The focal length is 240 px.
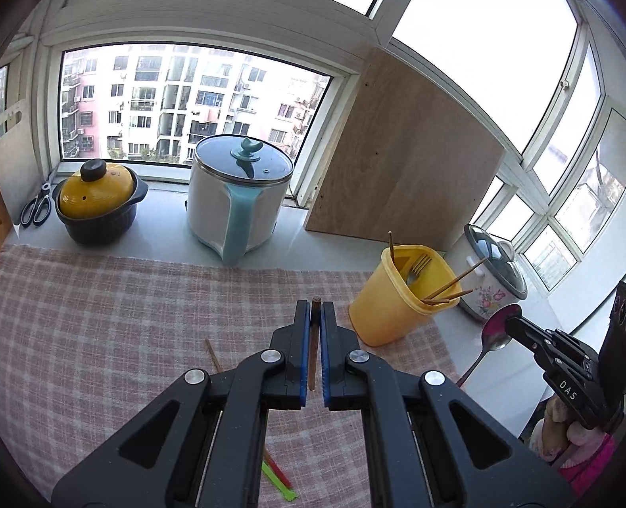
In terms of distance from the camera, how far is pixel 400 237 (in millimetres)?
636

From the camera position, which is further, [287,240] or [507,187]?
[507,187]

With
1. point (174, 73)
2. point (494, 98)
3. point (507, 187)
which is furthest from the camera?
point (507, 187)

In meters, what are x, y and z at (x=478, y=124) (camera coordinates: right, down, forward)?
(0.433, -0.334, 0.460)

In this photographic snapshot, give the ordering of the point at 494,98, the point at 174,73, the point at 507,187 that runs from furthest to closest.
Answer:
1. the point at 507,187
2. the point at 494,98
3. the point at 174,73

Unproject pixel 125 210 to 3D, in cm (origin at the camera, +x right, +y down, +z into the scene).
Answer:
(-29.2, -6.5, 29.2)

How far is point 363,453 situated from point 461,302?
1.477 feet

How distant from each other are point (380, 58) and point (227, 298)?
1.612 feet

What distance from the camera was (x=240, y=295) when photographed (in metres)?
0.356

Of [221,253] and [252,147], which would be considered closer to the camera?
[252,147]

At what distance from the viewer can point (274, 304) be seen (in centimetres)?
37.0

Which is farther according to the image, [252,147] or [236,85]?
[236,85]

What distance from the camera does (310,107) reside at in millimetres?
469

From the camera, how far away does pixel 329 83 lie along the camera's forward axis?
1.381 feet

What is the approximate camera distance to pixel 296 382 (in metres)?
0.071

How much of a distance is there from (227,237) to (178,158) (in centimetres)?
31.7

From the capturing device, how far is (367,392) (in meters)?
0.067

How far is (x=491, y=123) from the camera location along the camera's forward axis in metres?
0.561

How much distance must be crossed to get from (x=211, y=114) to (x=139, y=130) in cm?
17.4

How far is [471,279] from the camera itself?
1.653 feet

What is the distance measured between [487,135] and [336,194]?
1.573ft

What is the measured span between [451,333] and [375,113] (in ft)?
1.639

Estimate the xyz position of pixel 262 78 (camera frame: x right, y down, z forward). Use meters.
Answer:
(-0.102, -0.353, 0.392)
